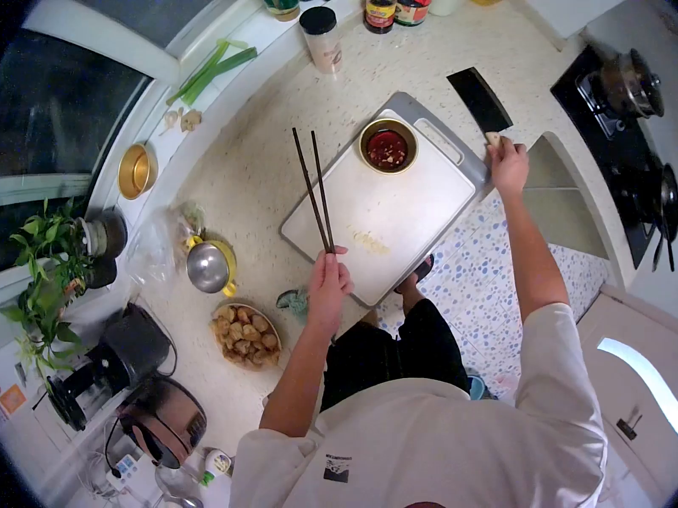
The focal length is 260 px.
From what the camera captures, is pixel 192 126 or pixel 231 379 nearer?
pixel 192 126

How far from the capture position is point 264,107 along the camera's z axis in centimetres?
52.6

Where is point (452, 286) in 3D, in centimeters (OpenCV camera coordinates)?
(63.1, 18.5, 136.1)

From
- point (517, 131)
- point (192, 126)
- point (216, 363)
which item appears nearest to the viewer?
point (192, 126)

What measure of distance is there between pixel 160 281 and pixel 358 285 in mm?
476

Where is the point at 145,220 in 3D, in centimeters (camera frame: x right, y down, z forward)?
(-47.1, -7.7, 50.6)

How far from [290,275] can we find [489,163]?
52.9 cm

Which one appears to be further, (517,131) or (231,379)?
(231,379)

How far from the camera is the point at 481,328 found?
138.6 cm

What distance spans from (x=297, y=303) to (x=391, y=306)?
0.964m

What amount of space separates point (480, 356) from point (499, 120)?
1475 millimetres

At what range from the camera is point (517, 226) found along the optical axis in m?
0.400

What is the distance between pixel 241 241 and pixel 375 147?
37.8cm

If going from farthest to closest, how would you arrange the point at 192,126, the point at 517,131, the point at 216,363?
the point at 216,363 → the point at 517,131 → the point at 192,126

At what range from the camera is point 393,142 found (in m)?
0.511

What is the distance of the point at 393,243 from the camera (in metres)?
0.560

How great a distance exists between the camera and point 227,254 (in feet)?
1.848

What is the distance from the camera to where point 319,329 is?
16.66 inches

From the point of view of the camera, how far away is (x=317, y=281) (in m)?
0.435

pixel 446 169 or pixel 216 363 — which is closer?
pixel 446 169

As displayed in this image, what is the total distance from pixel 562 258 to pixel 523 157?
4.209 ft

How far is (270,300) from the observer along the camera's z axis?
24.50 inches

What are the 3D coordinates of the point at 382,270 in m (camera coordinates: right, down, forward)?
(0.095, 0.037, 0.571)
